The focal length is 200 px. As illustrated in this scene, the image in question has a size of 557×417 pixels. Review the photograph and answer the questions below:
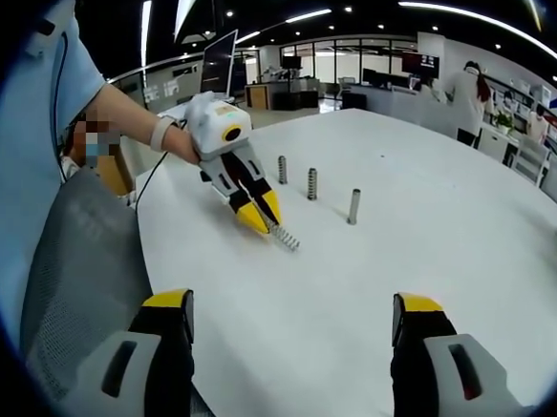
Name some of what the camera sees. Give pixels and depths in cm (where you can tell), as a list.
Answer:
- grey mesh chair [72, 290]
- bare pin [354, 206]: 28.0 cm

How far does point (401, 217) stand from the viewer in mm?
297

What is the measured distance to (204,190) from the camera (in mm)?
415

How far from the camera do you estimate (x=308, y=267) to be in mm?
244

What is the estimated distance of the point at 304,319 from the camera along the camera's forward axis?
18.9 cm

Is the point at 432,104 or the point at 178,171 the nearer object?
the point at 178,171

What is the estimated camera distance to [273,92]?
432.9 centimetres

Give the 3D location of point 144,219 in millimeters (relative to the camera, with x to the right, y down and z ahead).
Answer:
(-275, 24, 350)

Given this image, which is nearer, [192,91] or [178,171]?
[178,171]

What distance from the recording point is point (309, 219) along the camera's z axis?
0.31 m

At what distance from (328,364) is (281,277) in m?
0.12

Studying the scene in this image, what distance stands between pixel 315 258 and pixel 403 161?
1.328 feet

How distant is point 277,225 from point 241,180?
88 mm

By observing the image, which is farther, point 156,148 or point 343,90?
point 343,90

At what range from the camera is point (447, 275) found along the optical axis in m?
0.19

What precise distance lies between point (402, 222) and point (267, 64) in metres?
6.72

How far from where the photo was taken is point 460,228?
0.832 feet

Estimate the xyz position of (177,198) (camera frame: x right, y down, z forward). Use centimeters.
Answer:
(-21.9, -2.0, 39.9)
